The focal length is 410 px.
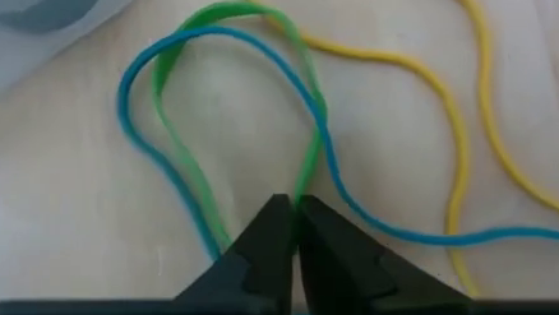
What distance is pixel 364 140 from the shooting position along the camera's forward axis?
0.357 ft

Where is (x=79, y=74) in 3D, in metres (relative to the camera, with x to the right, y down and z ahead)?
(-0.055, -0.023, 0.111)

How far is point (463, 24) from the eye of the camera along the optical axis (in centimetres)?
10.9

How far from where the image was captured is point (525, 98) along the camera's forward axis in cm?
10.8

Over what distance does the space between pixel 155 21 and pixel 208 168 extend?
0.044 meters

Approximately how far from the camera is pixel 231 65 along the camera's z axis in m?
0.110

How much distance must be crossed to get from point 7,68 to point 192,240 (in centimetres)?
7.0

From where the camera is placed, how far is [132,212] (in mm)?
109

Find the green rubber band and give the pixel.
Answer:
[227, 100]

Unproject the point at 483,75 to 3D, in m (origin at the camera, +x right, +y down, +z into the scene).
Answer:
(0.053, -0.021, 0.109)

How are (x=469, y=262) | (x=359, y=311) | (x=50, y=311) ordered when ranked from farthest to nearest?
(x=469, y=262), (x=359, y=311), (x=50, y=311)

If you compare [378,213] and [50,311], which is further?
[378,213]

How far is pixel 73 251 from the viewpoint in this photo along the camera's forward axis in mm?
109

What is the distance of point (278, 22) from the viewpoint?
4.34 inches

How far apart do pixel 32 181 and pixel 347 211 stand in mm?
86

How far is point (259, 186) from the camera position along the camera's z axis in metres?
0.109

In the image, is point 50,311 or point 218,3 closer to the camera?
point 50,311

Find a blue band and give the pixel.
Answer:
(410, 236)
